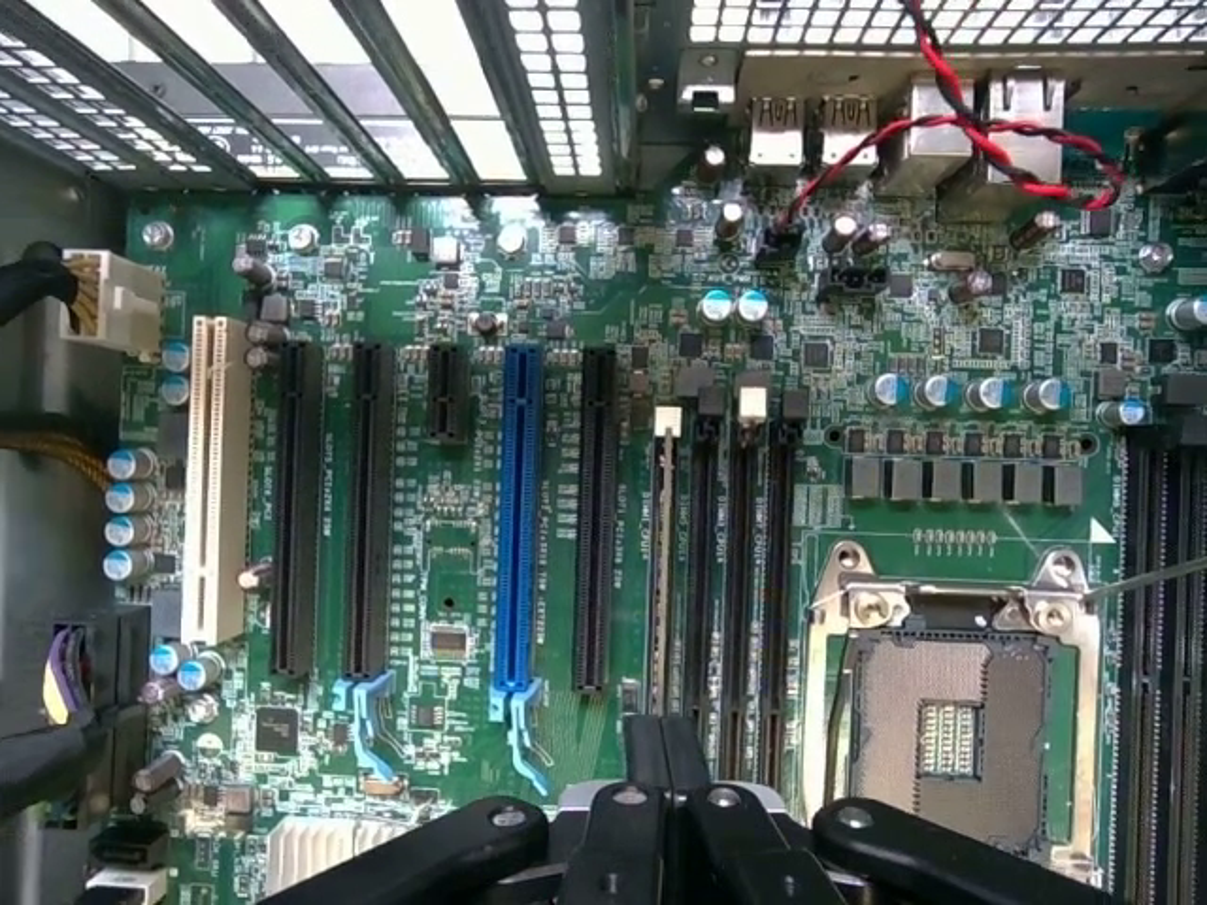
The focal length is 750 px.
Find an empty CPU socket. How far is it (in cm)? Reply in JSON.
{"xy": [953, 709], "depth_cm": 19.7}
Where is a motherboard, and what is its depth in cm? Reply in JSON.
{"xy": [566, 547], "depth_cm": 20.4}
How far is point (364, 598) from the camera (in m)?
0.193
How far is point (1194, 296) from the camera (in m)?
0.194
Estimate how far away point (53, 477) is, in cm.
19.2
